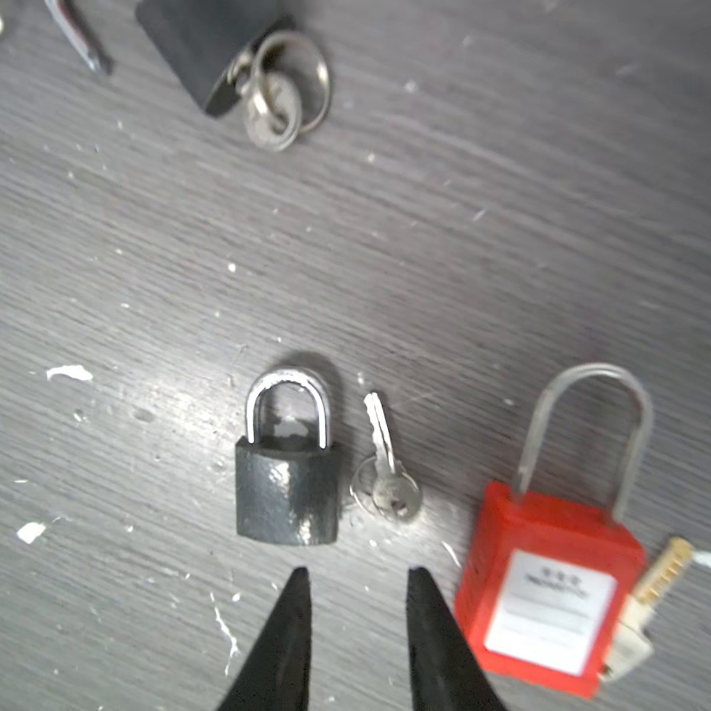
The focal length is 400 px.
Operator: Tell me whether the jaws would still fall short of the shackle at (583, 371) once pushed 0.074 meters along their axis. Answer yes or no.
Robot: no
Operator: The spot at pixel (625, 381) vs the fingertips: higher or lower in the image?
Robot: The spot at pixel (625, 381) is higher in the image.
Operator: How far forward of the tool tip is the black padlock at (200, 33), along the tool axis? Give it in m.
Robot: Ignoring sideways offset, the black padlock at (200, 33) is ahead of the fingertips along the gripper's pointing direction by 0.06 meters.
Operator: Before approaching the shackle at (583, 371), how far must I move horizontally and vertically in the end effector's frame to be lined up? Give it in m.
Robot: Aligning the claw with the shackle at (583, 371) in the gripper's frame takes 0.06 meters to the right and 0.04 meters up.
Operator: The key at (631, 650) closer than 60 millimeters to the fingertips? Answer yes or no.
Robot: no
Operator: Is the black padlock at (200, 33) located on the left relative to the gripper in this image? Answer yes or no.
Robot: yes
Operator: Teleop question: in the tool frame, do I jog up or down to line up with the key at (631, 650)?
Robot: For pointing at the key at (631, 650), the required vertical shift in the tool frame is down.
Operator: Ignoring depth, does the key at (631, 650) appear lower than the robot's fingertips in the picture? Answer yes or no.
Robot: Yes.
